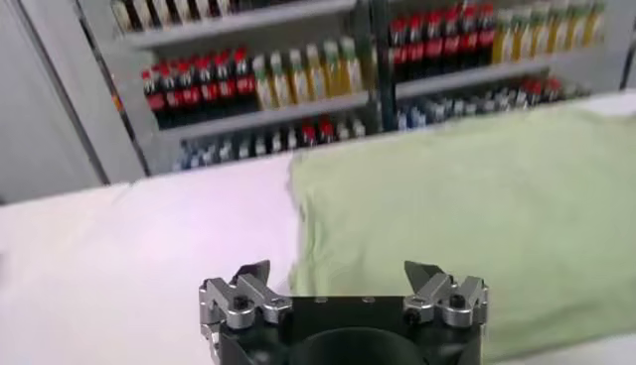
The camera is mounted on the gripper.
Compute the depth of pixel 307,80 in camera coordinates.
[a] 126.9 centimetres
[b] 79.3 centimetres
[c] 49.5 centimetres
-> a
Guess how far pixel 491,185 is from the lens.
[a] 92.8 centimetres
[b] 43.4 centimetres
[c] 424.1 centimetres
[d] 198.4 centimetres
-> b
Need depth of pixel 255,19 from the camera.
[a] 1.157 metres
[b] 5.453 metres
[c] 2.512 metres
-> a
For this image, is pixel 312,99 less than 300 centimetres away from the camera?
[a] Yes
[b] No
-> a
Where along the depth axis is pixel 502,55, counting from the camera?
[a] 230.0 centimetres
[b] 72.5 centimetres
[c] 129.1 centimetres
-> c
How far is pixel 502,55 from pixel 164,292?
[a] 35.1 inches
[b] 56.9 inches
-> b
